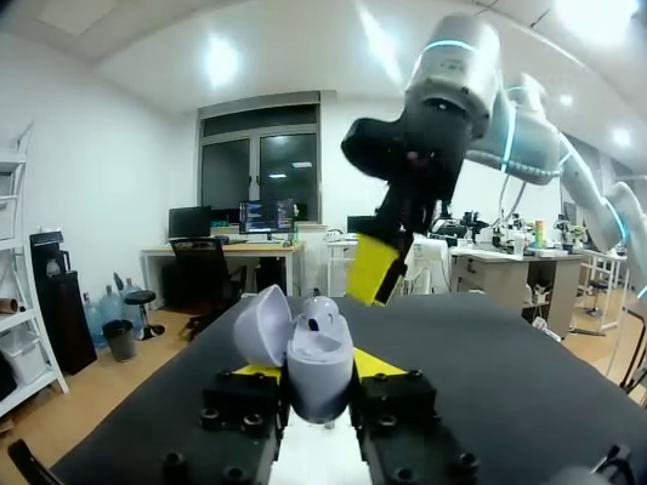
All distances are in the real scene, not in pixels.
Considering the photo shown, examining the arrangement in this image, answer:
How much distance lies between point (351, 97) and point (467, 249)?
7.357 ft

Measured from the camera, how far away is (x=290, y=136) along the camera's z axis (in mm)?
2961

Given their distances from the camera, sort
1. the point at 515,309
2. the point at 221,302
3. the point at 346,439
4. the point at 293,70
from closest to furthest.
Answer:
the point at 346,439 < the point at 515,309 < the point at 221,302 < the point at 293,70

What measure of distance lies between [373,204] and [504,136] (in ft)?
8.666

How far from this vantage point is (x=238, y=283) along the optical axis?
197.8 centimetres

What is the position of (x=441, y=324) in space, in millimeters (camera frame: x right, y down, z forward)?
(238, 162, 457)

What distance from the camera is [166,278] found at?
258.2 cm

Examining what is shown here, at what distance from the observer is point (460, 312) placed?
0.510 metres

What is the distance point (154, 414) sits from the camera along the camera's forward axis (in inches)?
7.76

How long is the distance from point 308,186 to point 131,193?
6.658ft

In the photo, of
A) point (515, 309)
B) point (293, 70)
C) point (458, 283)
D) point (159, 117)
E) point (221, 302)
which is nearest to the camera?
point (515, 309)

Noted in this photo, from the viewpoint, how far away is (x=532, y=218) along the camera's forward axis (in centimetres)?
235.3

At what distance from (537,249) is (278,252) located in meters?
2.033

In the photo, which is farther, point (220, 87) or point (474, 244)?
point (220, 87)

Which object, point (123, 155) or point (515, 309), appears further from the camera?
point (123, 155)

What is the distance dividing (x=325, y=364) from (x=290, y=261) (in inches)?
82.11

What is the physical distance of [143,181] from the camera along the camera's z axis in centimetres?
223.7

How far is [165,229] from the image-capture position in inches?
103.76

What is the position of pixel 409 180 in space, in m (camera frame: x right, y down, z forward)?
(0.073, -0.054, 0.205)

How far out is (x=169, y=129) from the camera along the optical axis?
255.3 cm

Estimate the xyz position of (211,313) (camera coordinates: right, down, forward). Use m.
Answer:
(-0.991, 0.624, 2.054)

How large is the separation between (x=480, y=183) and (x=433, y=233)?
1.403m

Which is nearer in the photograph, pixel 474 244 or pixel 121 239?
pixel 474 244
